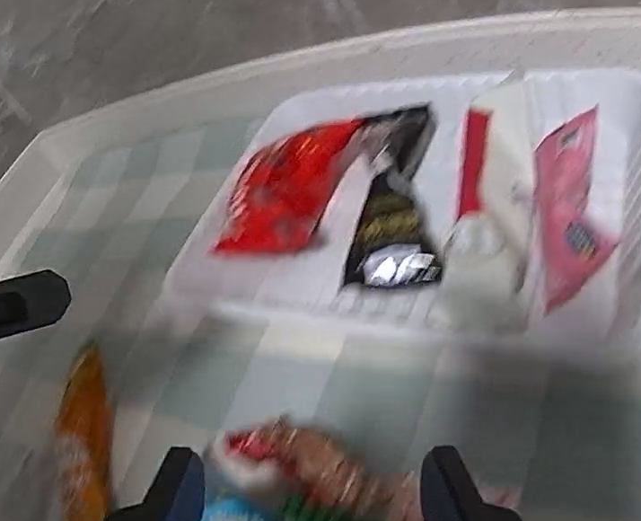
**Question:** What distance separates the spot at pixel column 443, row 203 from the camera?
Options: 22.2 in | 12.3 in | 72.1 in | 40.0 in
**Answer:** 12.3 in

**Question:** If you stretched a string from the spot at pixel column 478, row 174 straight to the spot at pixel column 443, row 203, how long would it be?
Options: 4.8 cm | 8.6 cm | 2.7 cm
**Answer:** 4.8 cm

